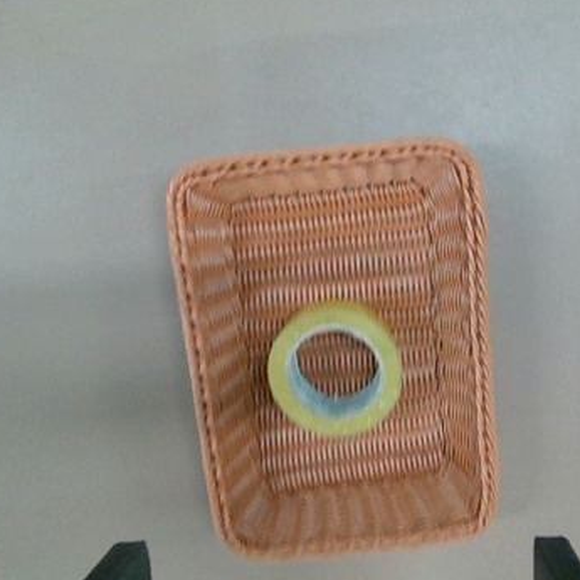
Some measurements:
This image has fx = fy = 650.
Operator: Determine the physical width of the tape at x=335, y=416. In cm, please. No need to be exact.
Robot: Just about 11cm.
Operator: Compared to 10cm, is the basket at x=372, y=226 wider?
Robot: Yes.
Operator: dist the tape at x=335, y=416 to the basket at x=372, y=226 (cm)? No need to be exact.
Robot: 17cm or so.
